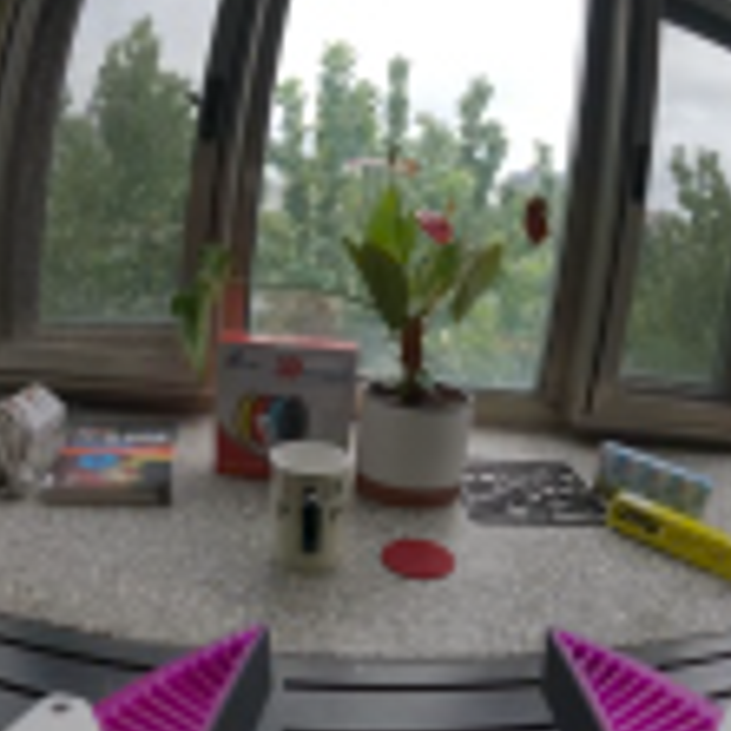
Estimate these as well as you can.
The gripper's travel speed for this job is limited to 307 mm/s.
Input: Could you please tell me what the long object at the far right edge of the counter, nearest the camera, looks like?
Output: A long yellow box or package
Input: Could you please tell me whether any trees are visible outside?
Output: Yes, there are trees outside.
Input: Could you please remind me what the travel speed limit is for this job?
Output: 307 mm/s
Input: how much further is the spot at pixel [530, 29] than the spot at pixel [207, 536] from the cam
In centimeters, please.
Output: approx. 38.2 centimetres
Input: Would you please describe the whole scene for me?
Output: A speckled grey surface in front of some windows holds a plant in a white pot, a pale mug, a box with a colourful picture, a flat red disc and a few other items. Green foliage and a pale sky can be seen through the glass. Two magenta ribbed gripper fingers reach in from the bottom corners.
